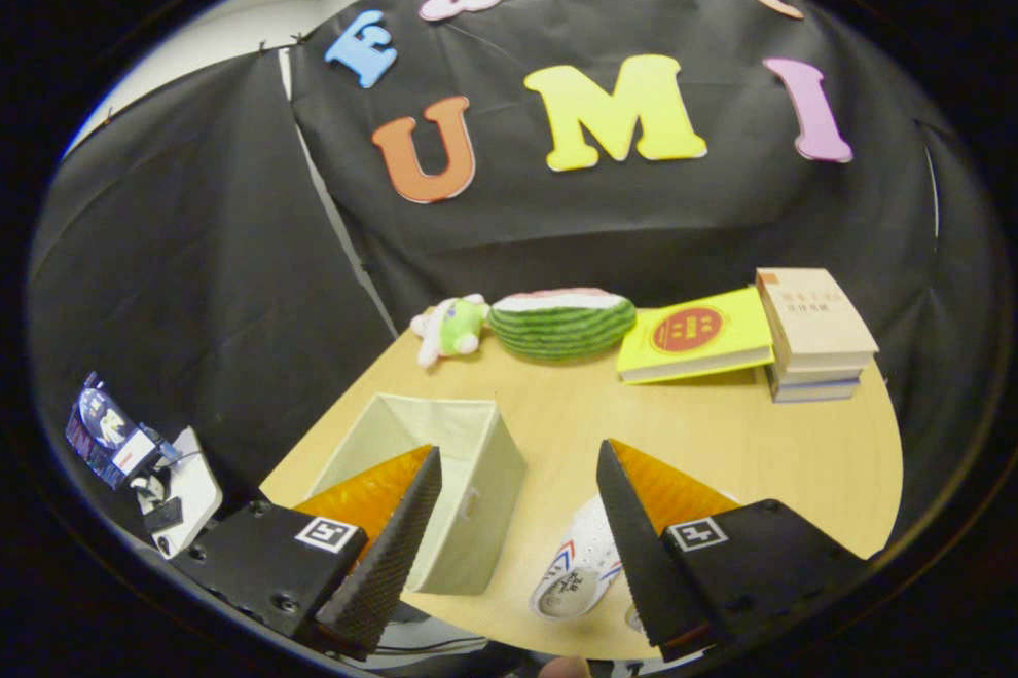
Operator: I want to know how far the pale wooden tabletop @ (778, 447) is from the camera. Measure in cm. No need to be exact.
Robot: 35
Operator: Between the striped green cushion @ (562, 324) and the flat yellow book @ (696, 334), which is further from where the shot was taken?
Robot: striped green cushion
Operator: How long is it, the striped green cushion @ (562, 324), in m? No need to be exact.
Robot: 0.28
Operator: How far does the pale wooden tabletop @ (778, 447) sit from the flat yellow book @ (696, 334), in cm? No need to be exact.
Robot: 26
